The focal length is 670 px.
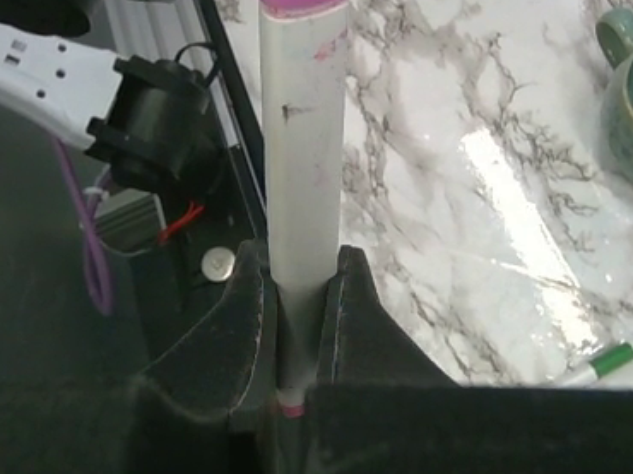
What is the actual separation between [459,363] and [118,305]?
11.25 inches

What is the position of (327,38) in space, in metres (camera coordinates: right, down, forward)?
(0.002, -0.028, 0.093)

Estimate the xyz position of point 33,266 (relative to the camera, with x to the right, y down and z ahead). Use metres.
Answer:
(-0.254, 0.025, 0.615)

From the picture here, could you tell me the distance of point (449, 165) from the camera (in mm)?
533

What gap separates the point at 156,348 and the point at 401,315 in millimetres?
201

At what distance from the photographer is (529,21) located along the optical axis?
1.789 ft

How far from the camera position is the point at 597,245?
0.485 m

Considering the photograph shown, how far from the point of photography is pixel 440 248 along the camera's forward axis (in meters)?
0.517

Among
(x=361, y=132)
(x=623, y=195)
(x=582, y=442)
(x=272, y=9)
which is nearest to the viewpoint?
(x=582, y=442)

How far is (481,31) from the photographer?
0.554 meters

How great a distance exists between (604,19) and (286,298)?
44.1cm

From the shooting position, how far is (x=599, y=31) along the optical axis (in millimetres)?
477

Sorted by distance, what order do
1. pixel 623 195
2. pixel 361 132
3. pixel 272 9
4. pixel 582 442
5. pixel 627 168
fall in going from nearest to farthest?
pixel 582 442 → pixel 272 9 → pixel 627 168 → pixel 623 195 → pixel 361 132

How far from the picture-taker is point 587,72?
520 millimetres

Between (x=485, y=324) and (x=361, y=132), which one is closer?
(x=485, y=324)

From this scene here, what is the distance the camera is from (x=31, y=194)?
0.638 metres

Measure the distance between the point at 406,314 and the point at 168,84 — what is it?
241 millimetres

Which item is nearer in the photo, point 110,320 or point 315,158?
point 315,158

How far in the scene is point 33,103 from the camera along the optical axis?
0.426m

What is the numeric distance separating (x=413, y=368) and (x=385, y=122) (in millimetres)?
492

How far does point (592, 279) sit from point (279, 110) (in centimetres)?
43.5

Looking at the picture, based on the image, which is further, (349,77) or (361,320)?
(349,77)

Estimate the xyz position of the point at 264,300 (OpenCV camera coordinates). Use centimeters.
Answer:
(-0.8, 1.0, 10.8)
